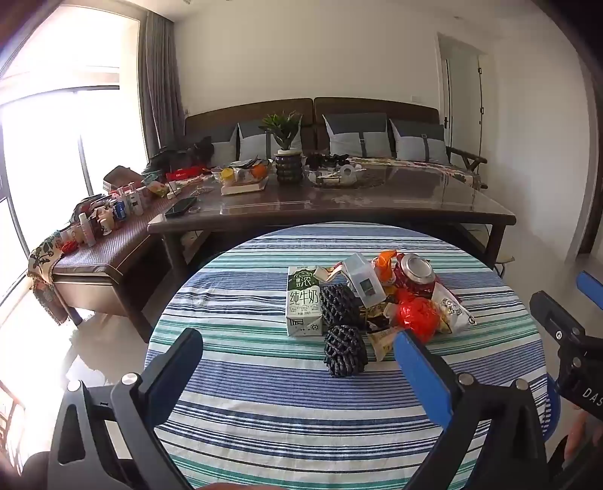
Operator: what is distance of pixel (363, 142) to the camera
(in inches) Return JSON.
Robot: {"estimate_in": 68.6}
Operator: Now find how far pixel (363, 142) is from pixel (315, 427). (in inches) Return JSON.
Robot: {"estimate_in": 79.7}
Operator: Which of pixel (140, 343) and pixel (414, 441) is at the front, depth-wise? Return JSON.
Robot: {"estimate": "pixel (414, 441)"}
Operator: What is the distance between the camera and pixel (363, 304) (inches)? Return JSON.
Robot: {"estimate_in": 11.9}
Operator: When you look at this photo, can you tell me which of the two, pixel (207, 218) or pixel (223, 328), is positioned farther away from the camera that took it? Return JSON.
Robot: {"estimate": "pixel (207, 218)"}
